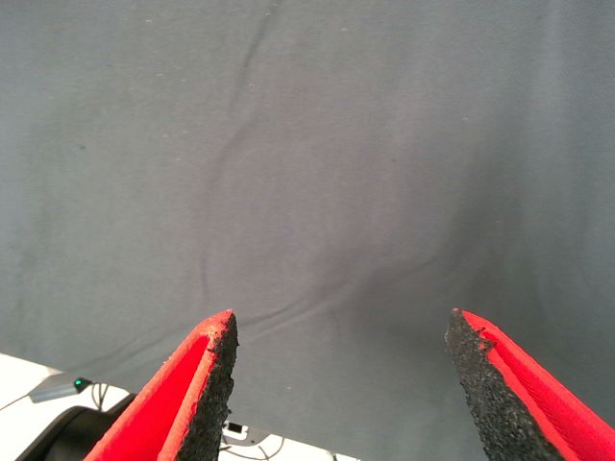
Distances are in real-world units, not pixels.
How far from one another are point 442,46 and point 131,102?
15.2cm

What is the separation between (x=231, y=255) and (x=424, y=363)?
12.1 centimetres

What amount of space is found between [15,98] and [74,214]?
0.219 feet

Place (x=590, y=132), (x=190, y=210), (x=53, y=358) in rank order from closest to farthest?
1. (x=590, y=132)
2. (x=190, y=210)
3. (x=53, y=358)

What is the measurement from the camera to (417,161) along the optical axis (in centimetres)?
17.5

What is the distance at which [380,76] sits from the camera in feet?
0.549

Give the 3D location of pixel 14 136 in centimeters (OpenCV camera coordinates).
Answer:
(-16.2, -5.5, 20.1)

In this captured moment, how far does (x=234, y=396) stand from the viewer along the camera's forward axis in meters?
0.228

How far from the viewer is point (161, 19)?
174 millimetres

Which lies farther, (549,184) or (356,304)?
(356,304)

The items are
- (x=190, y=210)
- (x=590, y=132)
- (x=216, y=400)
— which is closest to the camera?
(x=216, y=400)

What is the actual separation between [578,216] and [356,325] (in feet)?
0.394

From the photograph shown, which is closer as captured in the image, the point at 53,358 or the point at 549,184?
the point at 549,184

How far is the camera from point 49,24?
0.598ft

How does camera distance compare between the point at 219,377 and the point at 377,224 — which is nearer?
the point at 219,377

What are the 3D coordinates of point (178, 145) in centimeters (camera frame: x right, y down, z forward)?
(-6.8, -4.7, 19.0)

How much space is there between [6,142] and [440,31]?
23.2cm

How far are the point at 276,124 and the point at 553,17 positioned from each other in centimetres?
12.6

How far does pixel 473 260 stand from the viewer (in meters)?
0.183

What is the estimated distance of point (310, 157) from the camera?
7.16 inches

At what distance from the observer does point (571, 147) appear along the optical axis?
0.164m

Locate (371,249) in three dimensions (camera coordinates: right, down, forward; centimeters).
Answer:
(3.1, 0.6, 19.0)

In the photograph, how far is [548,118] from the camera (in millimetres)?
162
